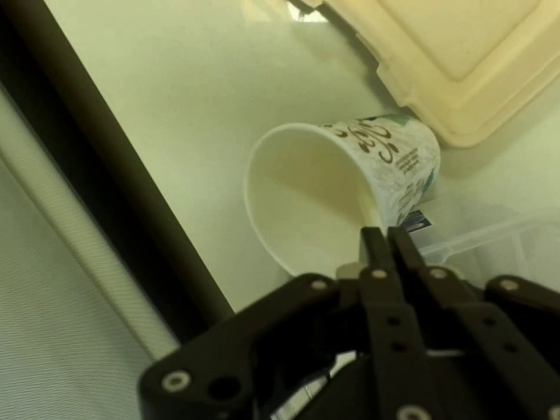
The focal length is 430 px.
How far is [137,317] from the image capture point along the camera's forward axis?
37.8 cm

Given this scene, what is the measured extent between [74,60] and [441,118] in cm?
25.7

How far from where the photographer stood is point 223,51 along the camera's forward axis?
0.957ft

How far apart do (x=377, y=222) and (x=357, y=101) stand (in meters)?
0.154

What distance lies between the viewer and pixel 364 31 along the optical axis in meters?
0.269

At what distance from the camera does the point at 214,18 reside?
11.20 inches

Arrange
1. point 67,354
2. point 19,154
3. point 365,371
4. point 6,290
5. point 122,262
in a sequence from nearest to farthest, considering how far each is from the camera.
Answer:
point 365,371 → point 6,290 → point 67,354 → point 19,154 → point 122,262

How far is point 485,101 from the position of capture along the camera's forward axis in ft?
0.938

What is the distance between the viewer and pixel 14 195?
0.308 meters

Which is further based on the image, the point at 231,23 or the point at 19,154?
the point at 19,154

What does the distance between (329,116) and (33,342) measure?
242 millimetres

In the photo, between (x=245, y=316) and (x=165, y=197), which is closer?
(x=245, y=316)

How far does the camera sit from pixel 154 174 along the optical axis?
32.4cm

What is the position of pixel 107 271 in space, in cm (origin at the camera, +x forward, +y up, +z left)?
(36.2, -5.1, 14.2)

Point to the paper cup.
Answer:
[389,161]

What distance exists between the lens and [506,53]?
0.285 m

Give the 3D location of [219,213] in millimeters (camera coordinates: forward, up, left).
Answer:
(336, -3, 47)

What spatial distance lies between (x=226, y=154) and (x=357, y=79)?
10.9 cm
